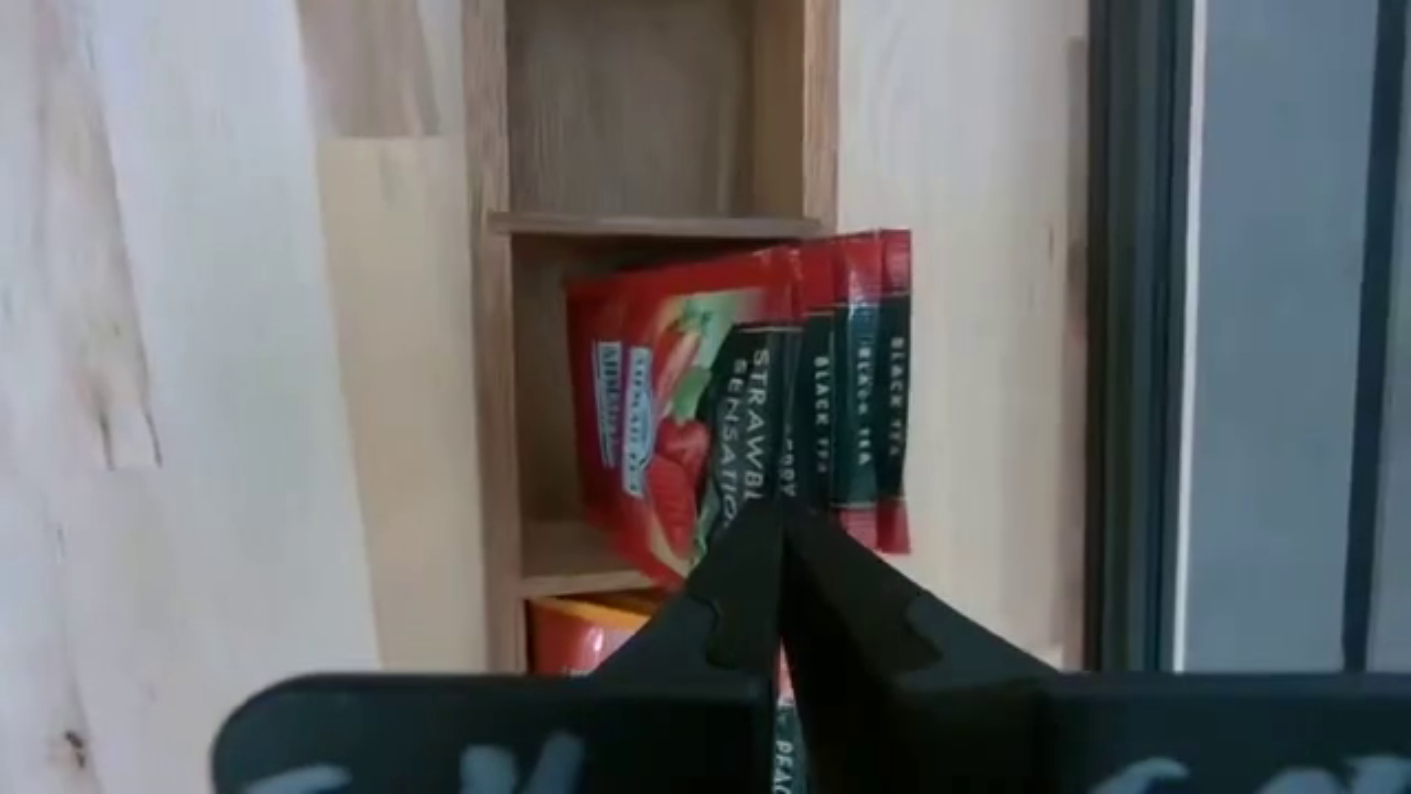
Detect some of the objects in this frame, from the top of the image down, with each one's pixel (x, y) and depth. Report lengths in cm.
wooden compartment box: [605, 135], 18.8 cm
red tea bag packet: [860, 256], 14.1 cm
red tea bag packet: [594, 307], 17.9 cm
red tea bag packet: [894, 334], 14.2 cm
red tea bag packet: [704, 395], 14.7 cm
red tea bag packet: [812, 417], 14.4 cm
red tea bag packet: [788, 475], 14.4 cm

